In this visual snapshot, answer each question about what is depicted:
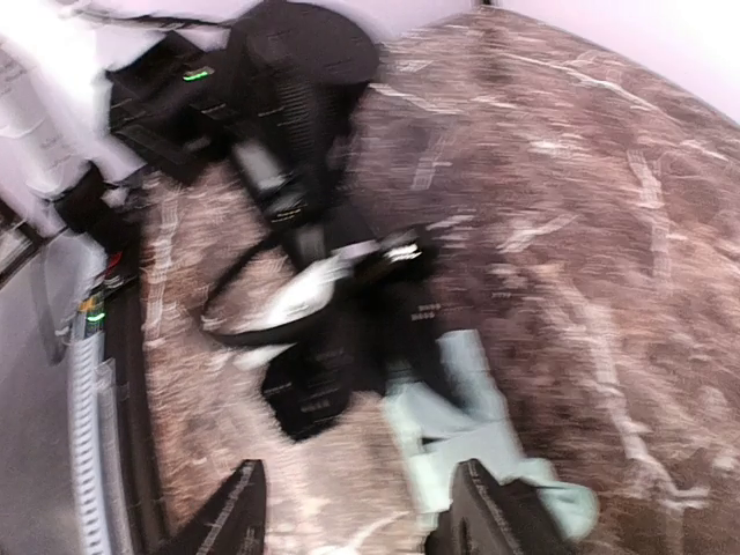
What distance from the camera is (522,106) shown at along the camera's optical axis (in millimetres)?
403

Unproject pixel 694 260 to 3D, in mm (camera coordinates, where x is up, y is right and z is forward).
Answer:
(15, 272, 242)

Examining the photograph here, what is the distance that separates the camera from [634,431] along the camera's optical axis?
0.655 ft

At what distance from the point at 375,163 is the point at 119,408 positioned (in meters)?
0.374

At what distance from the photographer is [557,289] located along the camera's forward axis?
273 mm

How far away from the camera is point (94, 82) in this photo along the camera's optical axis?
0.164 m

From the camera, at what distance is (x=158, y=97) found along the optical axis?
0.581 ft

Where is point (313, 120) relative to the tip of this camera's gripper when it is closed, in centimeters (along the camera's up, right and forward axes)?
(11.6, -1.9, 5.8)

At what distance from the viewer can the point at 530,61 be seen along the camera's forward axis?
0.454 m

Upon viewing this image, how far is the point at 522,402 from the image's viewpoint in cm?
23.8

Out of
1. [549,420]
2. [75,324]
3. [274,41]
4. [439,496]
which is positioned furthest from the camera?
[75,324]

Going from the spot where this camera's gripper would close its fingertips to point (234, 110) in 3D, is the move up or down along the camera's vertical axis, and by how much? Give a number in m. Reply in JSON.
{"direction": "up", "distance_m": 0.132}

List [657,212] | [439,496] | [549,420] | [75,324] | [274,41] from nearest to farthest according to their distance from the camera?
1. [274,41]
2. [439,496]
3. [549,420]
4. [657,212]
5. [75,324]

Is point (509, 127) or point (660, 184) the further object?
point (509, 127)

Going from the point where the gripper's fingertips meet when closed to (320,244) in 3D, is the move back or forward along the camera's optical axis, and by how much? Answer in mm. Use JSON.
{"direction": "forward", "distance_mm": 102}

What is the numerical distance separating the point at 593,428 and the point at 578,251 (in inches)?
5.55

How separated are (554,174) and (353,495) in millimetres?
322

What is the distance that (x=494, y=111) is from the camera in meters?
0.411

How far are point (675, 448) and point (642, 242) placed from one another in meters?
0.166

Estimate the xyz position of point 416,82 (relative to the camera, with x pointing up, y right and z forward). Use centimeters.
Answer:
(26.8, 7.9, 49.5)

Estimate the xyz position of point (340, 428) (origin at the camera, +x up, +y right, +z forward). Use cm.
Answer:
(-10.6, -1.3, 26.8)

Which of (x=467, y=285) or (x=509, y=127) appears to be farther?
(x=509, y=127)

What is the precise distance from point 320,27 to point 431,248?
11.4 centimetres

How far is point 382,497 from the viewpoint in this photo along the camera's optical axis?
0.759ft

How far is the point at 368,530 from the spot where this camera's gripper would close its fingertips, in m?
0.168

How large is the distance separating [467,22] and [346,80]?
61.1 centimetres

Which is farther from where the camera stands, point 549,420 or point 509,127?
point 509,127
